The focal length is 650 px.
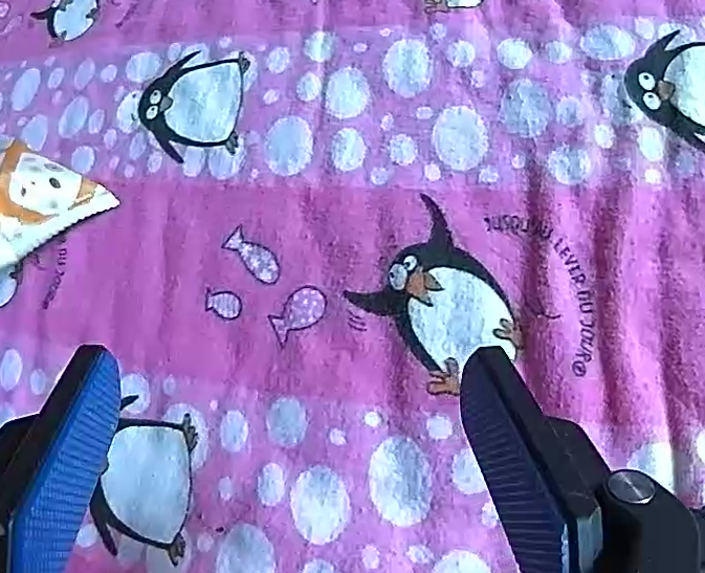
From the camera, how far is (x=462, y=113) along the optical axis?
8.44 inches

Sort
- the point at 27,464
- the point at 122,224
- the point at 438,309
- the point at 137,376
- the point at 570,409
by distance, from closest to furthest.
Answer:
the point at 27,464 → the point at 570,409 → the point at 438,309 → the point at 137,376 → the point at 122,224

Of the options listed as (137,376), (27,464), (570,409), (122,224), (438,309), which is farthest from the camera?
(122,224)

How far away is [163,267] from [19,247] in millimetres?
60

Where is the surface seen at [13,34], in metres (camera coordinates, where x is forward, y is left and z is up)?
(0.307, 0.190, 0.138)

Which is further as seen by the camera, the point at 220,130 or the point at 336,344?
the point at 220,130

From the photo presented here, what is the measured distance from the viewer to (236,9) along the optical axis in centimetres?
26.1

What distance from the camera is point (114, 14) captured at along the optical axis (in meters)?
0.285

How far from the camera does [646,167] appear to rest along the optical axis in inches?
7.36

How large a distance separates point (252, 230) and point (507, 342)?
95 millimetres

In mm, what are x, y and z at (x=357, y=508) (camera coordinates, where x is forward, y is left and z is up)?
(176, -3, -63)

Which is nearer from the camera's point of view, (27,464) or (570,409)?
(27,464)

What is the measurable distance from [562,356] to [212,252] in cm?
12.2

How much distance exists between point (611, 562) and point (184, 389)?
160 mm

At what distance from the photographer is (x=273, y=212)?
8.72 inches

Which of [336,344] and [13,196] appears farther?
[13,196]

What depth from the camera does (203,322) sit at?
21.4 cm

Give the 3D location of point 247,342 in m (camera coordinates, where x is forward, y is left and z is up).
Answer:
(0.207, 0.033, -0.018)

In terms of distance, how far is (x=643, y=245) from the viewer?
7.08 inches

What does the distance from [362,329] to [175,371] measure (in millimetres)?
65

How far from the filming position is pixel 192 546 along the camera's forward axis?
180 millimetres

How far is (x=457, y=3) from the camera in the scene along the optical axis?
0.230m

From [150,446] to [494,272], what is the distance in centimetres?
12.2
